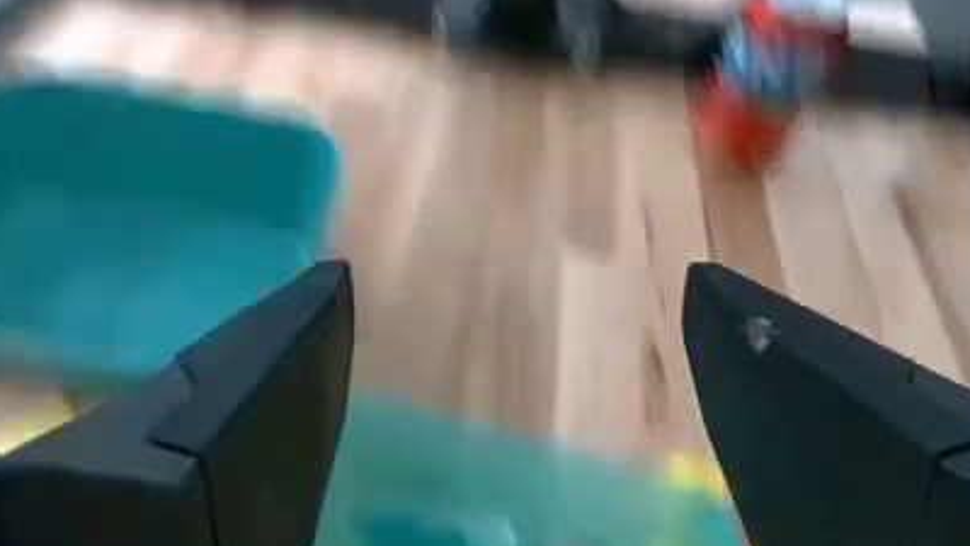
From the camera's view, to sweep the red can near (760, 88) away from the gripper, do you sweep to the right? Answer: Yes
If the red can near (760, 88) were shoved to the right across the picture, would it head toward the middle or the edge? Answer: The edge
